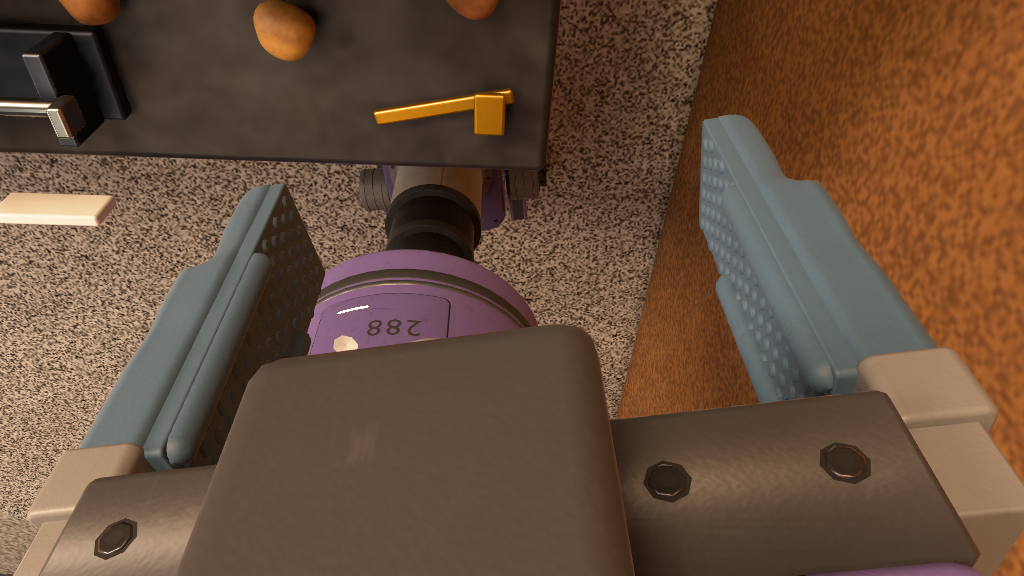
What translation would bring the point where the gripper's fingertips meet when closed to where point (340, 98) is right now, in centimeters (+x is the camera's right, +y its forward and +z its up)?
(-15.3, 44.1, 15.2)

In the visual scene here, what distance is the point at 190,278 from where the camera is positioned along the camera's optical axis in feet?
0.415

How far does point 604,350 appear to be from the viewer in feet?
7.127

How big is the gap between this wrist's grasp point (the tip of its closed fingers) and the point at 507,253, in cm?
174.7

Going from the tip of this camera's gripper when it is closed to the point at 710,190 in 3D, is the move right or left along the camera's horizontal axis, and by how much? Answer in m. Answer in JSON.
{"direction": "right", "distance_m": 0.047}

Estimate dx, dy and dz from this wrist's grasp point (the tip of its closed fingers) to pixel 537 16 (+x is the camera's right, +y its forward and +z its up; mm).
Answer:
(25, 396, 209)

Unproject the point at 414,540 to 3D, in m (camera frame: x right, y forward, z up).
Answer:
(-0.006, 0.043, -0.017)

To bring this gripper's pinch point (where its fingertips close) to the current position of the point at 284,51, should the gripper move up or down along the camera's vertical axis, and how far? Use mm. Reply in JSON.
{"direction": "up", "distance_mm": 173}

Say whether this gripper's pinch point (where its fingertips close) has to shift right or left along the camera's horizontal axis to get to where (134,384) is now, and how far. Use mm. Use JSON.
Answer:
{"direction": "left", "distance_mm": 58}

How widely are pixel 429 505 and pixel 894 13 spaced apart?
0.971m

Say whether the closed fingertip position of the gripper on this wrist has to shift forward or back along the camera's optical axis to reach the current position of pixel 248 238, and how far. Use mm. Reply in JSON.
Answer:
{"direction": "back", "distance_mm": 21}

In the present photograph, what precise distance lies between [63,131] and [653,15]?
4.167ft

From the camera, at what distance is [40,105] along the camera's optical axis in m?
0.513

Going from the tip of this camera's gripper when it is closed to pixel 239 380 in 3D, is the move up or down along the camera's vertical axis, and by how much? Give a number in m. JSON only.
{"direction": "down", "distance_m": 0.038}

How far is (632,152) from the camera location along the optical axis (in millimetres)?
1693

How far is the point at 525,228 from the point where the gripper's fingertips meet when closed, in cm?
169.5

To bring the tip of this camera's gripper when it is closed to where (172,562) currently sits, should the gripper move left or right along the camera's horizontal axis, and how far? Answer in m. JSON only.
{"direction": "left", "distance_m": 0.033}

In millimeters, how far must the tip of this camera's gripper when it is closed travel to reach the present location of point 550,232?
1708

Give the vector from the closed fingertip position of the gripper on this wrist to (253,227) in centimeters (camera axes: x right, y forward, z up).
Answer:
(-5.1, -1.8, -0.8)

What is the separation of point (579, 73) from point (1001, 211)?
106.5 cm
